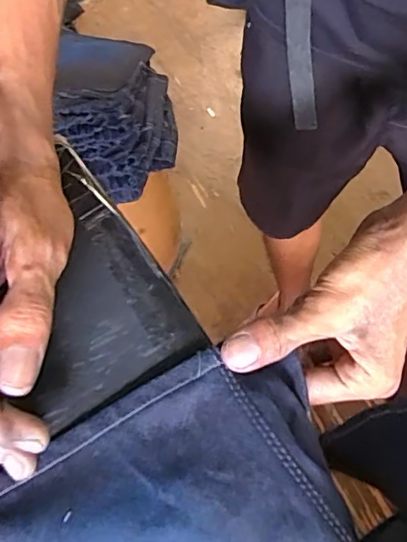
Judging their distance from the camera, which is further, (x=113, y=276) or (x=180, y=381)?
(x=113, y=276)

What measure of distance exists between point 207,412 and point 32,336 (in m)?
0.095

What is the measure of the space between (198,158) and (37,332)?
126.9cm

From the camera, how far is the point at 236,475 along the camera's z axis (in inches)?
10.83

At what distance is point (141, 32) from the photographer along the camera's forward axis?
173.4 centimetres

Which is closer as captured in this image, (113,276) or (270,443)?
(270,443)

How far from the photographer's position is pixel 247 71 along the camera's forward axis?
0.595 metres

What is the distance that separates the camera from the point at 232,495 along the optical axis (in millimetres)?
272

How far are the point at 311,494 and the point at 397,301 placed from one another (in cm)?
10.1

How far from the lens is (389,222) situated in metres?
0.283

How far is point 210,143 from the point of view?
1.476m

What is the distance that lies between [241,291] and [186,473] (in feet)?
3.473

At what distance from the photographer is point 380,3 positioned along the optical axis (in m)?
0.379

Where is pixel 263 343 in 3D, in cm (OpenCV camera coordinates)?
(3.4, 3.7, 29.7)

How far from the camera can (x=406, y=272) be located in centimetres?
27.2

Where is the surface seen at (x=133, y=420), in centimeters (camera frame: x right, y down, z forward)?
(-3.2, 7.1, 29.3)

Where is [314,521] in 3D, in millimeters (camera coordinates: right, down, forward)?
(54, 113, 265)

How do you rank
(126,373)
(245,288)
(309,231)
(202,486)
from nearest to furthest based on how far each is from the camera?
(202,486), (126,373), (309,231), (245,288)

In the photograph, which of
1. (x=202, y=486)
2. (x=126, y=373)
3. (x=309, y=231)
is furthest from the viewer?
(x=309, y=231)

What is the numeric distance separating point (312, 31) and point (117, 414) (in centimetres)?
35.7

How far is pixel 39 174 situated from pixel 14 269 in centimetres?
6.6

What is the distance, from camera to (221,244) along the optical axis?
1.367m

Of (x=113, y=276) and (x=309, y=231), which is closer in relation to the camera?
(x=113, y=276)
